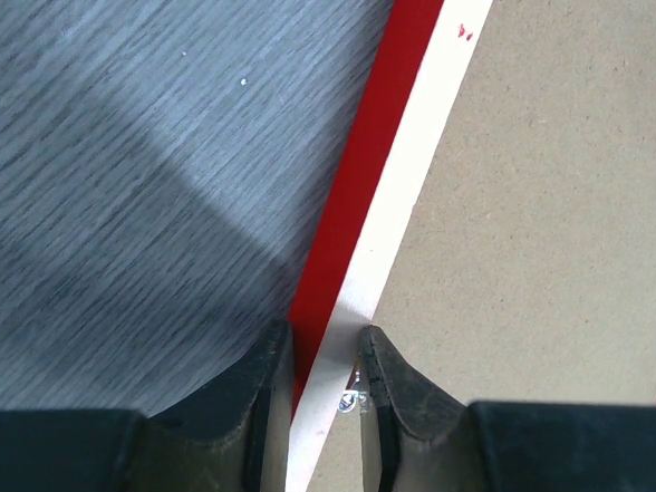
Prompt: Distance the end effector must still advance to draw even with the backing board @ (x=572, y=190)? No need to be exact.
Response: Approximately 7 centimeters

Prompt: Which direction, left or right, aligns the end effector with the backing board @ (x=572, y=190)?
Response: Right

